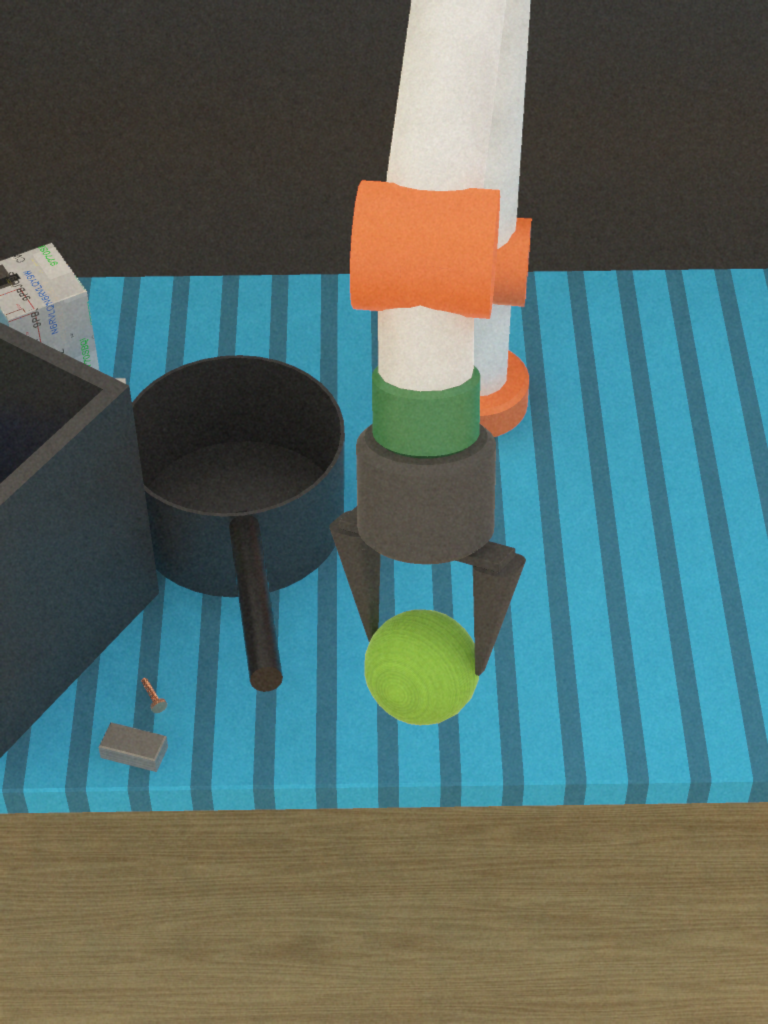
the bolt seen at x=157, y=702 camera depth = 4ft
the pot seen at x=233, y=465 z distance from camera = 5ft
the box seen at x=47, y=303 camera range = 5ft
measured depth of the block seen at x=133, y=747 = 4ft
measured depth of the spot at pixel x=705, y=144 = 6ft
